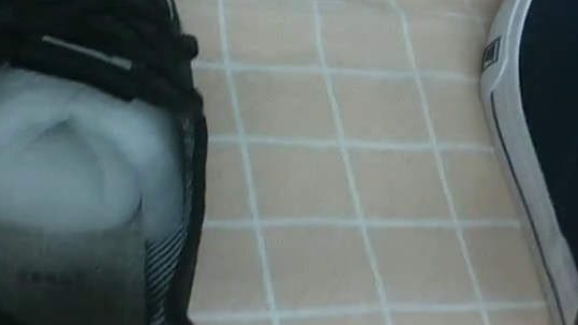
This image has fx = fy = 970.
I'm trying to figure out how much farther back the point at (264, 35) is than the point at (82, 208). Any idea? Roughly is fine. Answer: 0.11 meters
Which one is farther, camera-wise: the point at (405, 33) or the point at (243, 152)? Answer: The point at (405, 33)
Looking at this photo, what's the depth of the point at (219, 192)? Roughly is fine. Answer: 0.39 meters
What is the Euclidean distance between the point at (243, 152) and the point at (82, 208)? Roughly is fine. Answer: 0.09 meters
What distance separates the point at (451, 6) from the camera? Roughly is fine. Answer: 0.50 meters
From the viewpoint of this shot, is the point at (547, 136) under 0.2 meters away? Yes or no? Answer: No
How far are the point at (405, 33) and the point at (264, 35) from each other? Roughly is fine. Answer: 0.08 meters
